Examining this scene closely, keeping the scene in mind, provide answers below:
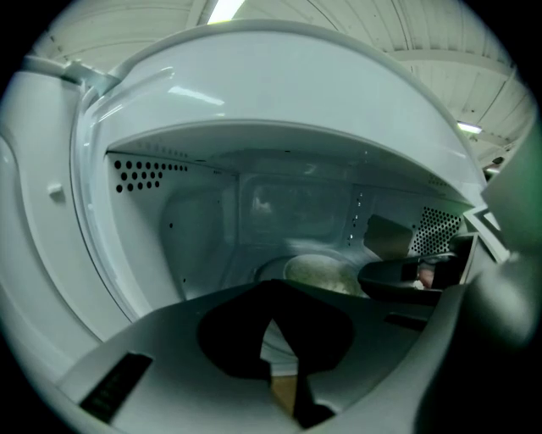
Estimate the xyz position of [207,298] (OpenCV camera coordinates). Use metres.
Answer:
(-0.039, 0.050, 0.068)

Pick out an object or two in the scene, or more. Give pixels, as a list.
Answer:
- pale bowl (320, 274)

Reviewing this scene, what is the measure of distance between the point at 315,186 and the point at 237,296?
0.916 ft

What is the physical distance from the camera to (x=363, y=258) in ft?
0.757

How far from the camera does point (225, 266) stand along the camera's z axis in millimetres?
213

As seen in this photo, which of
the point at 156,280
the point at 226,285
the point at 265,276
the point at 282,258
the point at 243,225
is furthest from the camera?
the point at 243,225

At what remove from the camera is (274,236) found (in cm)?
32.0

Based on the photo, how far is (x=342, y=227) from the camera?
31.0cm

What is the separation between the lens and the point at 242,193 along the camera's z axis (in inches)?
11.23

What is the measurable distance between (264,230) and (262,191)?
0.312ft

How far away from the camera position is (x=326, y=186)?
28.7 centimetres

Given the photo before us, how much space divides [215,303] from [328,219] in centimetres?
31.4

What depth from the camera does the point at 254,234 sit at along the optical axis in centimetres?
31.1

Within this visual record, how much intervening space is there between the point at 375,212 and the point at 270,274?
23.6 cm

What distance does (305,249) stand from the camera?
0.302 metres

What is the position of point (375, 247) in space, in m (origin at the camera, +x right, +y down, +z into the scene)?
(0.204, 0.056, 0.204)

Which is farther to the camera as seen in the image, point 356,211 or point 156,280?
point 356,211

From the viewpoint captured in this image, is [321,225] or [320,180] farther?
[321,225]
